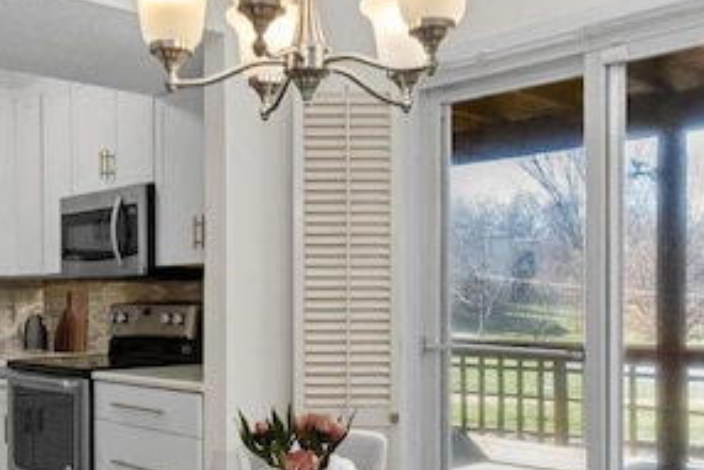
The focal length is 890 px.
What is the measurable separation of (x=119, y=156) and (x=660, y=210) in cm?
266

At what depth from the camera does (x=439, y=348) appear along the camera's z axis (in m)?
3.56

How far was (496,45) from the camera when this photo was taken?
10.9ft

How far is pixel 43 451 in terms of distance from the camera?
13.7 ft

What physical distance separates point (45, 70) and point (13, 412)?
5.93 ft

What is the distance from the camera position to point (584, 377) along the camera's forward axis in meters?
3.11

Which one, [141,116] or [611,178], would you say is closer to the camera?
[611,178]

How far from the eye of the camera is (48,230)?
5.03m

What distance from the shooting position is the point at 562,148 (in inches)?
130

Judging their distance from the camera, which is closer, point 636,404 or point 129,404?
point 636,404

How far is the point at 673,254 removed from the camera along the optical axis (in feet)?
10.2

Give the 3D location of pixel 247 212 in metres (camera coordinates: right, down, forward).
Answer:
(-0.40, -0.08, 3.37)

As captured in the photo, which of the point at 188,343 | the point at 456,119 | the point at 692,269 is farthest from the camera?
the point at 188,343

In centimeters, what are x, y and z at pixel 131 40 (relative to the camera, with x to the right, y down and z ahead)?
(-82, -72, 329)

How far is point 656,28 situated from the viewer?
2.97 m

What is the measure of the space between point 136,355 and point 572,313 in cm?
229

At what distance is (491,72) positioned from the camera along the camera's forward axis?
3.42 meters

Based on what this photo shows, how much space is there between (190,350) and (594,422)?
2081 millimetres

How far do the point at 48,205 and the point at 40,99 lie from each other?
61 centimetres

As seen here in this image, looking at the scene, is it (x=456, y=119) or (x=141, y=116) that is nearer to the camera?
(x=456, y=119)

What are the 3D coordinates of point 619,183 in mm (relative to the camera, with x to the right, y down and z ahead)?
(888, -167, 3098)

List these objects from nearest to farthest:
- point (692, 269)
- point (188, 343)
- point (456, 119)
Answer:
point (692, 269), point (456, 119), point (188, 343)

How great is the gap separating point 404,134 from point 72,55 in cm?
133
